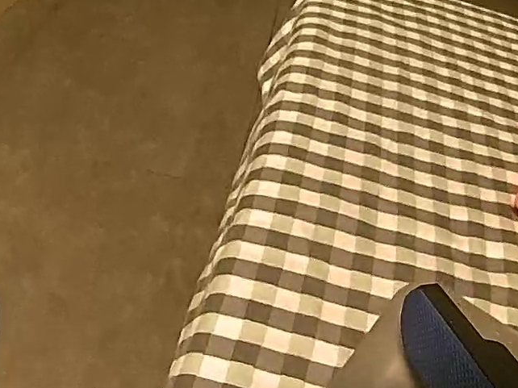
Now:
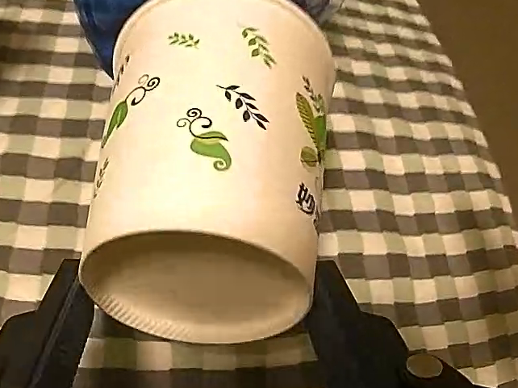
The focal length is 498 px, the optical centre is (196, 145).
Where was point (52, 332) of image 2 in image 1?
on the gripper
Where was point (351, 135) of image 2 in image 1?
out of view
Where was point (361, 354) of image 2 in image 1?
on the gripper
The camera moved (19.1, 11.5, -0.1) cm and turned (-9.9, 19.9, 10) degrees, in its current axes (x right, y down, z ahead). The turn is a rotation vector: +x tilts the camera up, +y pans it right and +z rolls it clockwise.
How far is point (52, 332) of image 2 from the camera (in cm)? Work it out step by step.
Match in image 1: it moves with the camera, so can't triangulate
Depth by eye ≈ 8.6 cm
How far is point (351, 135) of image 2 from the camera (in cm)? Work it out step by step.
Match in image 1: out of view, so can't triangulate
Depth by eye ≈ 20.4 cm
